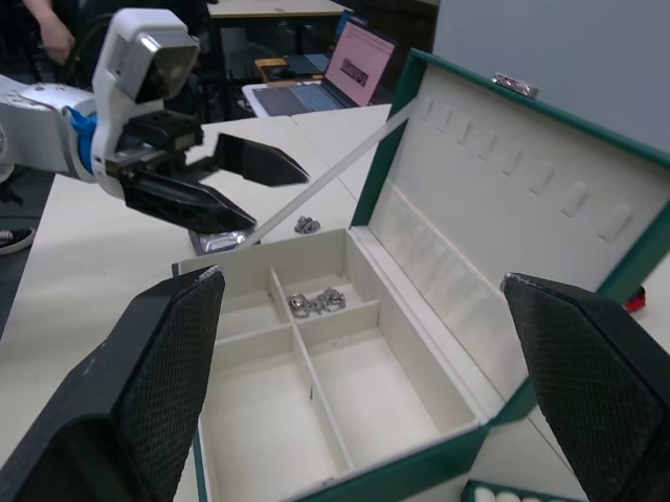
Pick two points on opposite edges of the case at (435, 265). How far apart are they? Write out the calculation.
True size ~ 26.9 cm
Edges: (199, 480), (590, 124)
Apparent size = sqrt((590 - 199)**2 + (480 - 124)**2) = 529 px
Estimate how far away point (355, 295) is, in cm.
40.0
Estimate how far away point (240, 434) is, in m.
0.288
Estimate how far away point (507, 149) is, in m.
0.255
